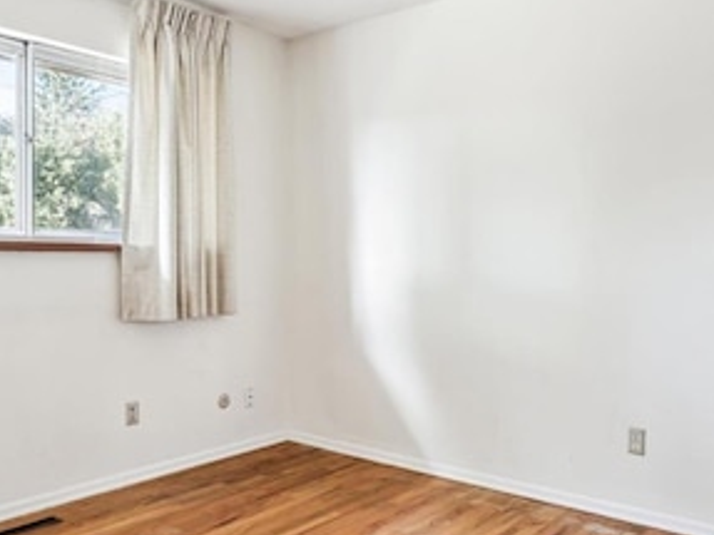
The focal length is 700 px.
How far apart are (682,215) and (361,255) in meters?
1.77

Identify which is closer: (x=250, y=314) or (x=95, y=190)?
(x=95, y=190)

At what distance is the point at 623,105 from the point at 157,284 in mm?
2364

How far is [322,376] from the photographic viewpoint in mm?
4254

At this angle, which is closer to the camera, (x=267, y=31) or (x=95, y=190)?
(x=95, y=190)

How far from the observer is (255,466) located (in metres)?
3.83

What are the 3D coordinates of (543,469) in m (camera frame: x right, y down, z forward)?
(0.88, 0.95, 3.28)

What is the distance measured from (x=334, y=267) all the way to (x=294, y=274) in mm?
338

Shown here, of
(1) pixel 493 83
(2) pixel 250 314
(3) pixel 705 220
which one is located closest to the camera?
(3) pixel 705 220

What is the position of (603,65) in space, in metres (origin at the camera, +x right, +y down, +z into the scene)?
(1.09, -0.89, 3.08)

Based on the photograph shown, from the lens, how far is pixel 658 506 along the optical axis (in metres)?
2.92

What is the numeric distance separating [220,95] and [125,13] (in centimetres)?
62

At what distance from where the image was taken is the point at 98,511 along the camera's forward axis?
3.17m

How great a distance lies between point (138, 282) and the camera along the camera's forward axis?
11.5 feet

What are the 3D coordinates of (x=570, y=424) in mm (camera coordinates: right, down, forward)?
(982, 716, 3189)

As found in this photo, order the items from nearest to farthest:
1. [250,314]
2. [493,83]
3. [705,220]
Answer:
[705,220], [493,83], [250,314]

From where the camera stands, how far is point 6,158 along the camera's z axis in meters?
3.19

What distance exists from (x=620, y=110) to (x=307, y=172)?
1.96 meters

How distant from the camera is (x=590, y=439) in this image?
3127mm

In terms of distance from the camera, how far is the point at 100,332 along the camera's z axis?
345cm

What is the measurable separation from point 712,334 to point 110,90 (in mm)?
3000

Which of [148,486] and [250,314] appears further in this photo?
[250,314]

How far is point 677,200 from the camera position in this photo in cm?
287
